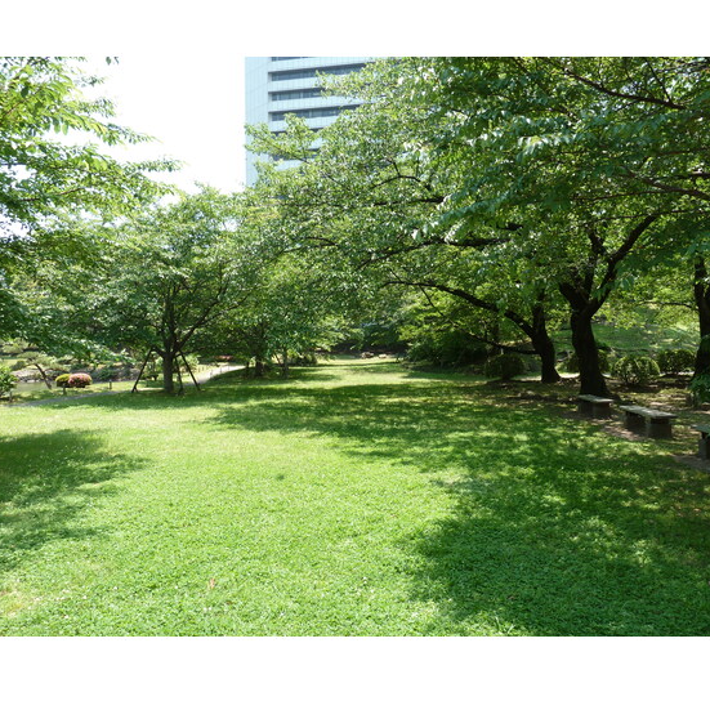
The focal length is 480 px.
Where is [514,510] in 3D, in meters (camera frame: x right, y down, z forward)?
(1.68, 1.64, 5.03)

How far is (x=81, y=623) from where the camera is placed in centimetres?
320

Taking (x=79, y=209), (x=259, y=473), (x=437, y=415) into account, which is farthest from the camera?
(x=437, y=415)

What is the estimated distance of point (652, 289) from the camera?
12.5 metres

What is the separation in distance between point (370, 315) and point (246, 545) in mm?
10791

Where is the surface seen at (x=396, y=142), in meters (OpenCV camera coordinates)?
(0.83, -4.25, 9.48)

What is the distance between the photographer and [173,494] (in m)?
5.75

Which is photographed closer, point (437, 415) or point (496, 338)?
point (437, 415)

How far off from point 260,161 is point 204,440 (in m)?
7.49

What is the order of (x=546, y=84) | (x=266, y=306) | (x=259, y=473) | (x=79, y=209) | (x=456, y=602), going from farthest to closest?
1. (x=266, y=306)
2. (x=79, y=209)
3. (x=259, y=473)
4. (x=546, y=84)
5. (x=456, y=602)

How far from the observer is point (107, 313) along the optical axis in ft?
46.1

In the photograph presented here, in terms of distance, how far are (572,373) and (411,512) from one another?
16.1 meters

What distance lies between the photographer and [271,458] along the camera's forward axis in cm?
730

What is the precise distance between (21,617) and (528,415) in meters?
9.61

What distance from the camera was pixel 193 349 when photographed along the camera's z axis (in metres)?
17.3

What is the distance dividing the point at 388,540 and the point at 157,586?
1893 millimetres

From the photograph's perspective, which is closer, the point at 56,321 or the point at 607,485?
the point at 607,485

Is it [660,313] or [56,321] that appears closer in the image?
[56,321]

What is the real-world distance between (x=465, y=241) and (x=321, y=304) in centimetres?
377

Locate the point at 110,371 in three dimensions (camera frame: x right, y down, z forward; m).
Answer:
(-11.21, 0.76, 22.24)

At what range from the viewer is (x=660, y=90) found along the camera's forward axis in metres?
5.63

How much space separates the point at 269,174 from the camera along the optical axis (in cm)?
1253

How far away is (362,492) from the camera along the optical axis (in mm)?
5611
